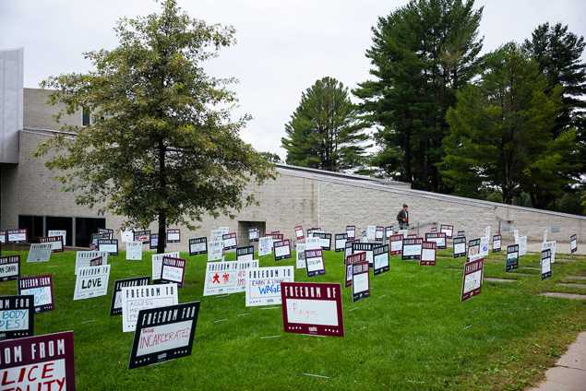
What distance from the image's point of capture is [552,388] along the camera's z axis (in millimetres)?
5457

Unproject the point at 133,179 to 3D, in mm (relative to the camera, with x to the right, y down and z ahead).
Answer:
(-4424, -448, 12141)

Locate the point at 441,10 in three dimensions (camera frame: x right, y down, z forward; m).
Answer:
(13.55, -16.88, 39.97)

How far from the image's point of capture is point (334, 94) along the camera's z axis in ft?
175

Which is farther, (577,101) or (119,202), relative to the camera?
(577,101)

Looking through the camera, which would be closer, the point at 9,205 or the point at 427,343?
the point at 427,343

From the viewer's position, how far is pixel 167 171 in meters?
12.7

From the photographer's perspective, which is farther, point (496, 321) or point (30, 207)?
point (30, 207)

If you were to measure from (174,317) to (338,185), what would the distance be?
21.3 metres

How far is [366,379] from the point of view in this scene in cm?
573

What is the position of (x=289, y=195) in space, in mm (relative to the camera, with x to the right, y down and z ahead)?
(-231, 29, 27406)

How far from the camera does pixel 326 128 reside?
53719 mm

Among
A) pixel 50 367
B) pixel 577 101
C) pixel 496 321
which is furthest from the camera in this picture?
pixel 577 101

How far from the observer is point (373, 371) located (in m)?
6.00

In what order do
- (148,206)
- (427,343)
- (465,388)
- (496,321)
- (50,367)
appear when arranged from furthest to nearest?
(148,206)
(496,321)
(427,343)
(465,388)
(50,367)

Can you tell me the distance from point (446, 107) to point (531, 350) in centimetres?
3543

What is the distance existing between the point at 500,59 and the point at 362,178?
14.0 m

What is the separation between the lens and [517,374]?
585 cm

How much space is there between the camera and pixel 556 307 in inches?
368

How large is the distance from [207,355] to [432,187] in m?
41.1

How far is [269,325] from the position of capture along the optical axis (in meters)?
8.45

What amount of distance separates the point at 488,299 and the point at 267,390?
21.9ft

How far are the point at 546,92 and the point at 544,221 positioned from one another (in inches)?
767
